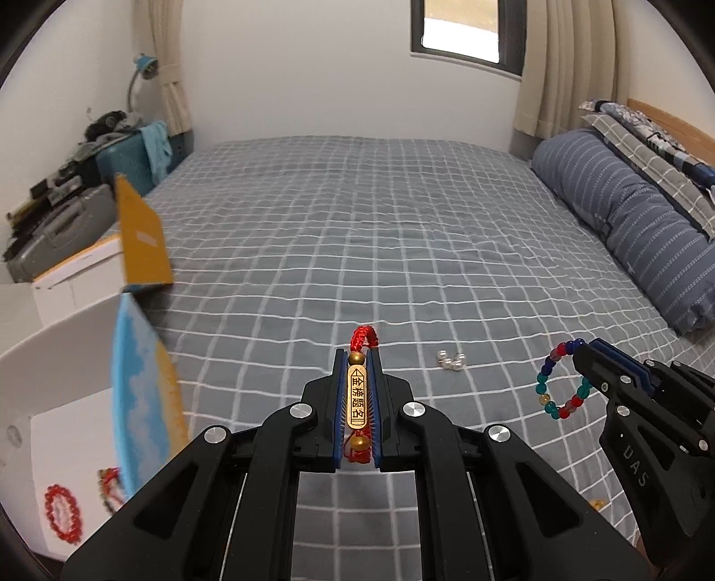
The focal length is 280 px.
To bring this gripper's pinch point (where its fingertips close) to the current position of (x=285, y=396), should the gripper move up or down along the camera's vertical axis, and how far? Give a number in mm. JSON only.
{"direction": "down", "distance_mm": 69}

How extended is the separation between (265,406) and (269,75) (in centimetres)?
118.3

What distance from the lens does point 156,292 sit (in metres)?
0.370

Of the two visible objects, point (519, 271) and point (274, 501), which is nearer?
point (274, 501)

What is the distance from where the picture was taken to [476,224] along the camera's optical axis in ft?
1.923

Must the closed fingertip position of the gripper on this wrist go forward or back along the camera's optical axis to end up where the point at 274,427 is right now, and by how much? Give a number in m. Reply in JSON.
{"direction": "back", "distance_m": 0.065}

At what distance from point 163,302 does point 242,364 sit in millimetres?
198

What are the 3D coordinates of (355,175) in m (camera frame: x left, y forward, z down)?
(0.000, 0.783, -0.361)

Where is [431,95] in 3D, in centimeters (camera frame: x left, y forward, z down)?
(-30.5, 87.2, -80.5)

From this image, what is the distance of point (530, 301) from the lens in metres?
0.376

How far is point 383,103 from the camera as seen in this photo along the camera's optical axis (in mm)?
911

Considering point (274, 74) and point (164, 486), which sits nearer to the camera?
point (164, 486)

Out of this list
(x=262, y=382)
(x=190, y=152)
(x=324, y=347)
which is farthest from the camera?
(x=190, y=152)

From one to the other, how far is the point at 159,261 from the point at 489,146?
4.159 feet

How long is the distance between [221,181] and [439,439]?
3.146ft

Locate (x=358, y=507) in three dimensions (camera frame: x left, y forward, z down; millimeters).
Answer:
(-2, 183, 183)

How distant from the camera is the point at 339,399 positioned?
0.278 feet

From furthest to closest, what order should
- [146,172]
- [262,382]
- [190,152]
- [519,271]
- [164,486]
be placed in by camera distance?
1. [190,152]
2. [146,172]
3. [519,271]
4. [262,382]
5. [164,486]

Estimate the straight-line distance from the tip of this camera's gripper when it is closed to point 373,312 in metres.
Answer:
0.228

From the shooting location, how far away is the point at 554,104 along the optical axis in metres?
0.680

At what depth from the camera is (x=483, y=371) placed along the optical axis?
28.0cm

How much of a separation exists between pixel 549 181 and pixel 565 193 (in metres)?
0.113

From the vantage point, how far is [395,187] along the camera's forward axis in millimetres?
725

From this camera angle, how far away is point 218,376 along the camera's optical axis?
0.880 feet

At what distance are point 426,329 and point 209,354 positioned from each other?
269 mm

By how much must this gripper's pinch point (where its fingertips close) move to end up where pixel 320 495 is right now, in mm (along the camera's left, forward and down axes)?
(31, 59, 139)

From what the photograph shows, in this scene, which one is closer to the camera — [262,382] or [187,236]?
[262,382]
